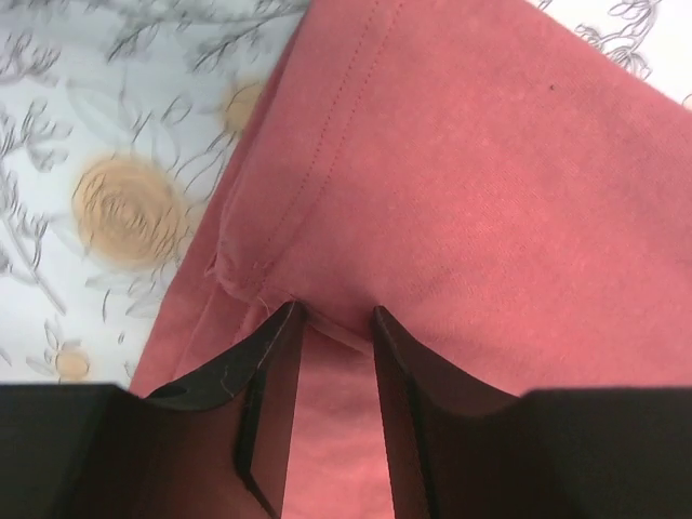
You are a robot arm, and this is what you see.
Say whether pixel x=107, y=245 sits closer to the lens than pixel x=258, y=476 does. nope
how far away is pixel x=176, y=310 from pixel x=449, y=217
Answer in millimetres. 100 mm
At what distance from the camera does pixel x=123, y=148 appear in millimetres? 137 mm
